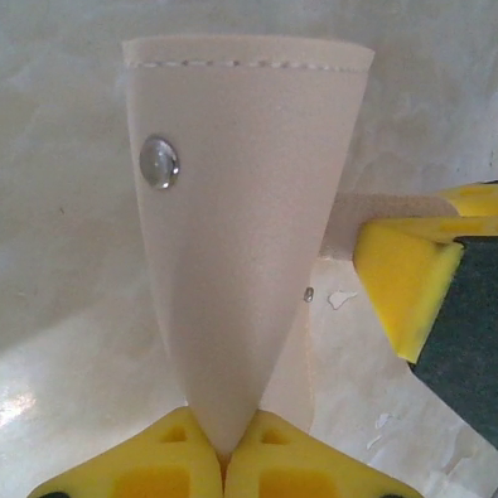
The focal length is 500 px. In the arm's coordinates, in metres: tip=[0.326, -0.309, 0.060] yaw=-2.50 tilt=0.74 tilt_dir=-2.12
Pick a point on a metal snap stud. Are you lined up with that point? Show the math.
Metal snap stud: pixel (159, 160)
Spot straight below the gripper: (114, 369)
Error right in the picture ≈ -0.012 m (measured parallel to the ground, though from here the point appears right of the landing spot)
Error up in the picture ≈ 0.052 m
Picture right, in the arm's axes = (cos(yaw), sin(yaw)) = (cos(-2.50), sin(-2.50)) = (-0.801, -0.598)
Picture up, in the arm's axes = (-sin(yaw), cos(yaw)) = (0.598, -0.801)
Move = error right × picture right + error up × picture up = -0.012 × (-0.801, -0.598) + 0.052 × (0.598, -0.801) = (0.041, -0.034) m
Target = tip + move = (0.326, -0.309) + (0.041, -0.034) = (0.367, -0.343) m
Distance to move = √(0.041² + (-0.034)²) = 0.053 m
Lined up (within 0.02 m)? 0.053 ≥ 0.02, so no
